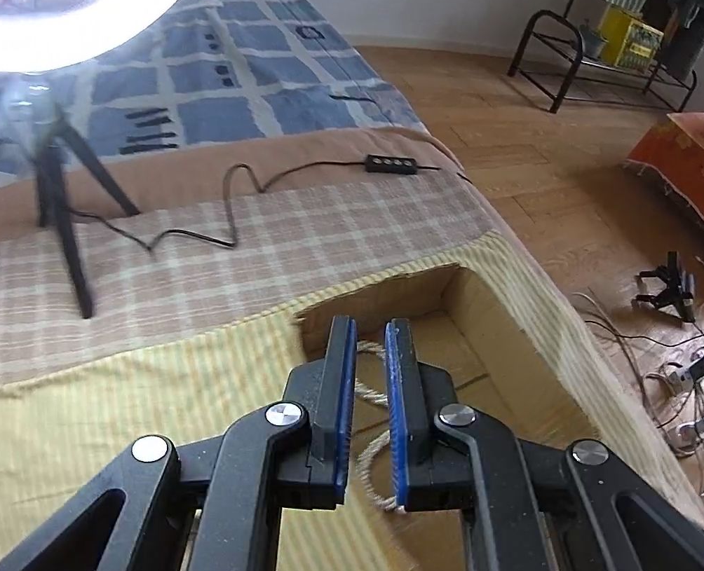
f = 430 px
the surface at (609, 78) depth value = 202cm
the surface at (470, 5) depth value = 157cm
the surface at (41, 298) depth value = 33cm
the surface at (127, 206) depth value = 40cm
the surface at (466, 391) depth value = 36cm
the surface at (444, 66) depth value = 161cm
